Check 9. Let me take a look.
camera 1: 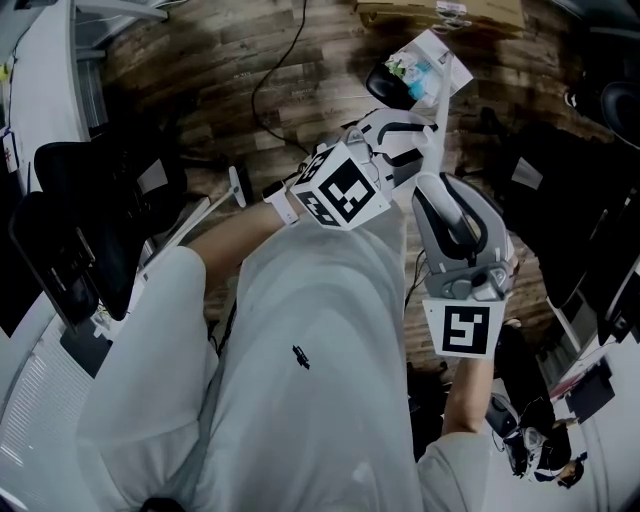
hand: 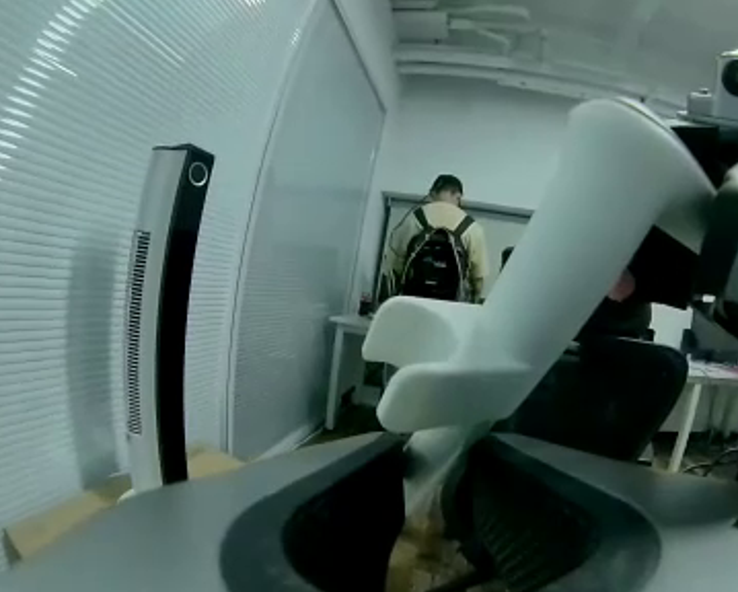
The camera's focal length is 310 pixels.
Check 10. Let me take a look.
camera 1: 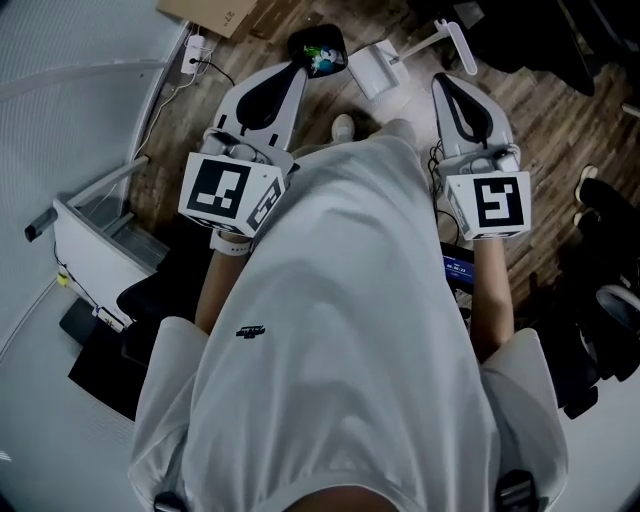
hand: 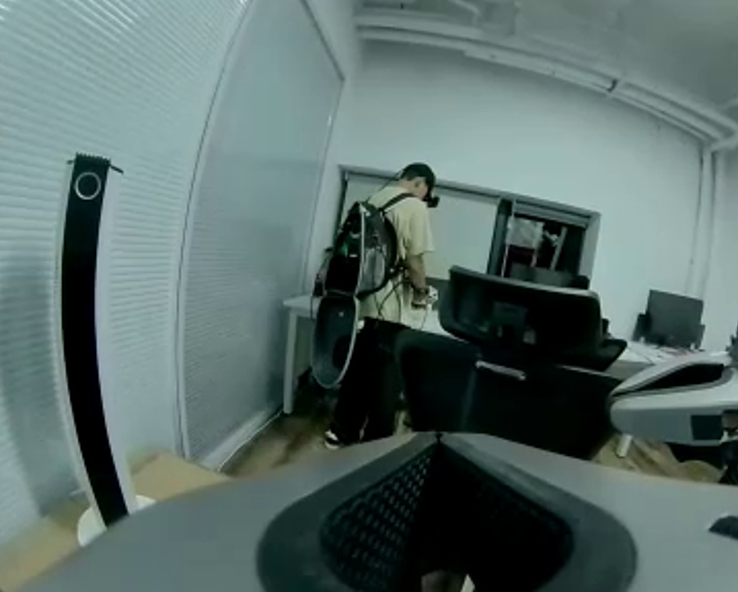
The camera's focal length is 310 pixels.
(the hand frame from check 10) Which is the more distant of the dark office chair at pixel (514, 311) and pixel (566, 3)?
pixel (566, 3)
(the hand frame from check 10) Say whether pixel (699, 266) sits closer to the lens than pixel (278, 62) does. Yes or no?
no
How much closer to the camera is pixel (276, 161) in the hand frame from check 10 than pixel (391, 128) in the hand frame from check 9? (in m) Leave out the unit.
0.84
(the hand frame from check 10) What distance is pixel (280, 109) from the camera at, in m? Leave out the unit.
1.46
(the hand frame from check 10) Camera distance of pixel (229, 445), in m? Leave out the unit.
1.56
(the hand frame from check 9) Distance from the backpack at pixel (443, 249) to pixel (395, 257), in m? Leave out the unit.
0.26
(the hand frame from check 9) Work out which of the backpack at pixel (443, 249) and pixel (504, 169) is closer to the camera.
backpack at pixel (443, 249)
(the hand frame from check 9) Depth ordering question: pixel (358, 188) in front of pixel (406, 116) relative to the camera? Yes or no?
yes
